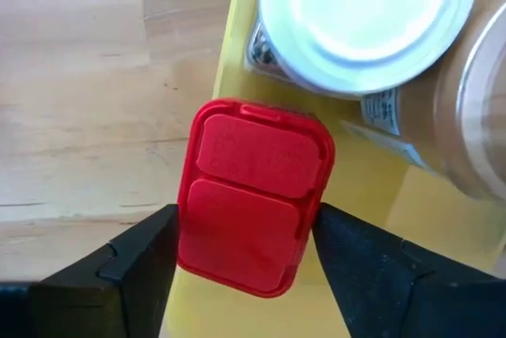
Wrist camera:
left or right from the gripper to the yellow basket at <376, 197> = right
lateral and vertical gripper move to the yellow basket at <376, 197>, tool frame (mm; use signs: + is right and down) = [82, 27]
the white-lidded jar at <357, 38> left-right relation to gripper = right
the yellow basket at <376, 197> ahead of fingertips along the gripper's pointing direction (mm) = 70
